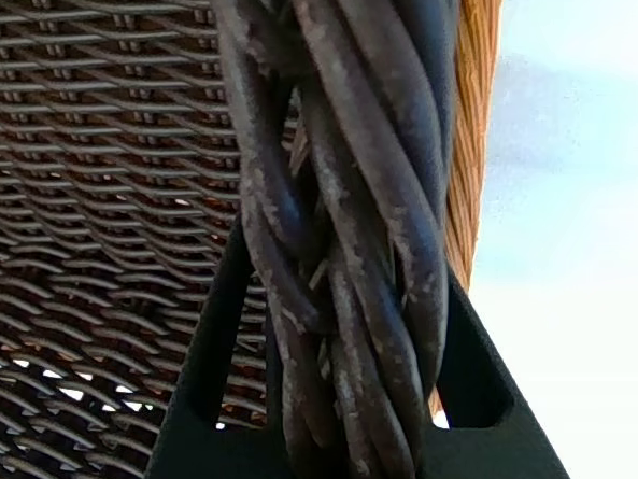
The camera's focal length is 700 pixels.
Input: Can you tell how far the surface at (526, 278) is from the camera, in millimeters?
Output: 292 mm.
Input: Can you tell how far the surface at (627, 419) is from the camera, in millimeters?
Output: 313 mm.
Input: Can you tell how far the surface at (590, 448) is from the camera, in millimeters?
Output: 326 mm.
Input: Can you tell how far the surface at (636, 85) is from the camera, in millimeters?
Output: 241 mm.
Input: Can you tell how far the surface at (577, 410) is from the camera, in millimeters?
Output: 318 mm.
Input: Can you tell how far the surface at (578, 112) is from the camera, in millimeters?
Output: 251 mm.
